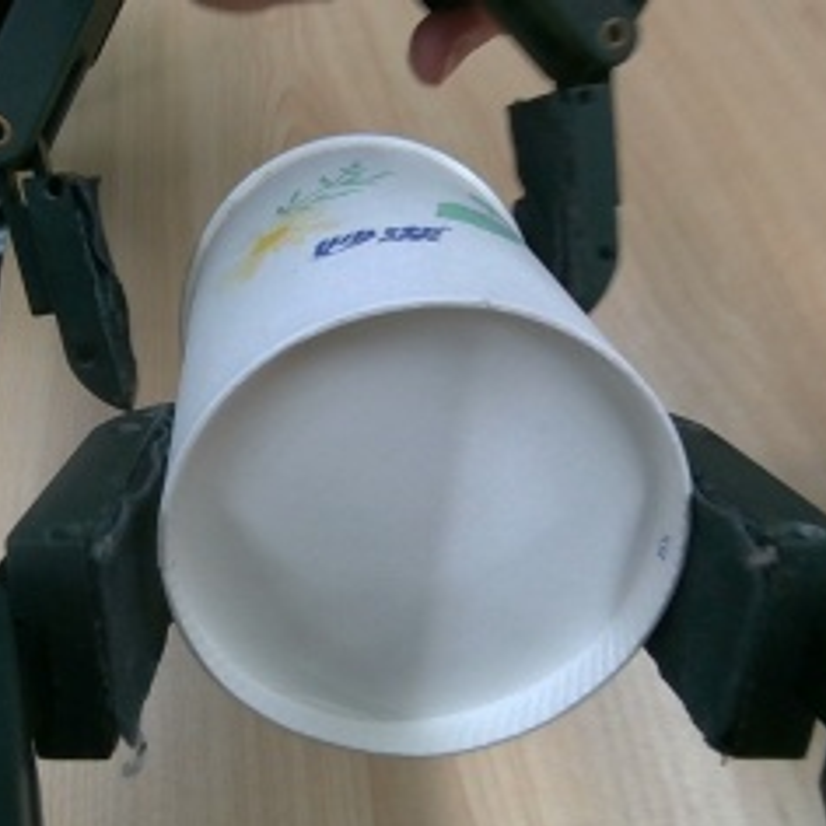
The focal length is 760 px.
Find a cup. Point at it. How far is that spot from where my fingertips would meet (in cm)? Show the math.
Where the fingertips would meet: pixel (391, 463), depth ≈ 11.2 cm
Cup: pixel (421, 530), depth ≈ 7.8 cm
Ahead = object depth − fingertip depth = 7.8 − 11.2 = -3.4 cm
Right of the fingertips ≈ 0.0 cm
Down from the fingertips ≈ 0.5 cm
Distance = √(ahead² + right² + down²) = √((-3.4)² + 0.0² + 0.5²) = 3.4 cm
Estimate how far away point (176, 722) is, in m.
0.200
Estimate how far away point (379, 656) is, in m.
0.083
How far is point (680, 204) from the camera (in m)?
0.270
